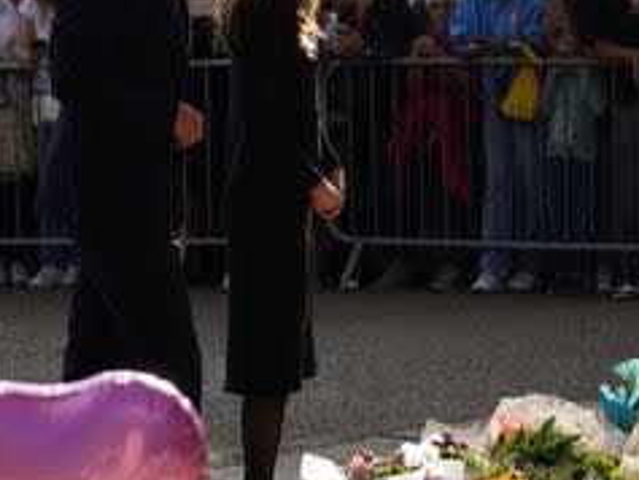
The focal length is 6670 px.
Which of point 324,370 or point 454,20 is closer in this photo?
point 324,370

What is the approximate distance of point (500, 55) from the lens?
103 feet

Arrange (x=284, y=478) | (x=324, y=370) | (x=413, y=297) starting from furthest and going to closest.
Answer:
(x=413, y=297)
(x=324, y=370)
(x=284, y=478)

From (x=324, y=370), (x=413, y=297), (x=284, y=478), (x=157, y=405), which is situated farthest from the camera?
(x=413, y=297)

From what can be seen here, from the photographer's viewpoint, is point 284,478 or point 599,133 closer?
point 284,478

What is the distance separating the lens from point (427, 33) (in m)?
32.1

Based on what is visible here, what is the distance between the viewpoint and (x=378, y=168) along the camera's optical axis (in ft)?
106

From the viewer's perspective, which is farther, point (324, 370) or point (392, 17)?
point (392, 17)

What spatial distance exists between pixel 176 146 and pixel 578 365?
8.84 m

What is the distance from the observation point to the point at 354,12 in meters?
32.3

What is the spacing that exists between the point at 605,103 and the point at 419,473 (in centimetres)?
1655

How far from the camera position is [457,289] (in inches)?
1250

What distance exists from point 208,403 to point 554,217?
8.16 meters

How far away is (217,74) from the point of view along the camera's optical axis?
32.0m

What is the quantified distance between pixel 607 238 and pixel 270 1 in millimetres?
14034

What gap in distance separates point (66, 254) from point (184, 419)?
24.2 m

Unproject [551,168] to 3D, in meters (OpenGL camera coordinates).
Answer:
(1.10, 0.34, -31.52)

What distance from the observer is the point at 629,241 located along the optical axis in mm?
31492

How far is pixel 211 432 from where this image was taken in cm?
2189

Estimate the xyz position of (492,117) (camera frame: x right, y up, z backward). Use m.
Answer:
(0.82, 0.58, -31.57)

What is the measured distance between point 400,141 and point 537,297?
1.33m

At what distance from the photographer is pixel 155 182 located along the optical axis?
16.9m

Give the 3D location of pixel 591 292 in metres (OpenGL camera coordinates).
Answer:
(1.28, -0.25, -31.37)
